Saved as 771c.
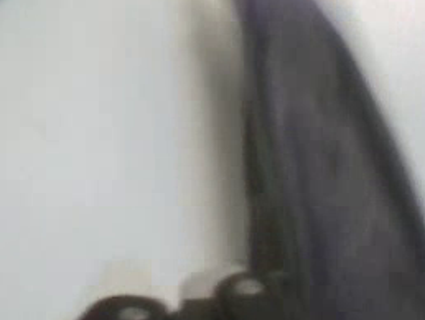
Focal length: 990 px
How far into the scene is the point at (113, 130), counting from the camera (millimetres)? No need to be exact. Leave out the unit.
286
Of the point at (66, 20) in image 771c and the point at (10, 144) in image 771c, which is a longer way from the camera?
point at (66, 20) in image 771c
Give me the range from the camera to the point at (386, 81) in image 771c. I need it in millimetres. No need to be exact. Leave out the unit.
320
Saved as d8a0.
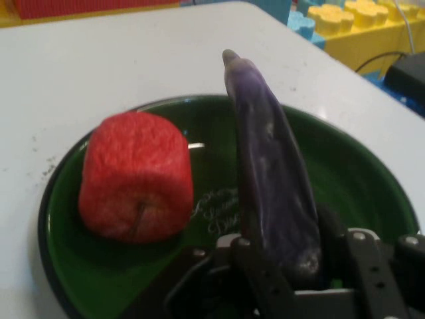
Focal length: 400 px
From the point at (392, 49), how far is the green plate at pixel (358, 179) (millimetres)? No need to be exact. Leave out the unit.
1178
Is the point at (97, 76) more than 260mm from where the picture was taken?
yes
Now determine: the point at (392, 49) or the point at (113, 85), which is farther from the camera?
point at (392, 49)
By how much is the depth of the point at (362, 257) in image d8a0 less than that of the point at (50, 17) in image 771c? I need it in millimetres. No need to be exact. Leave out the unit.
200
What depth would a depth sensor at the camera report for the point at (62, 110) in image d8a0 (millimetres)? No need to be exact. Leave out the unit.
351
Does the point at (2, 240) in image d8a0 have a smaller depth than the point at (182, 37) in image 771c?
yes
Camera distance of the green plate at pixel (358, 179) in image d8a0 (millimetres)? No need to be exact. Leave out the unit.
282
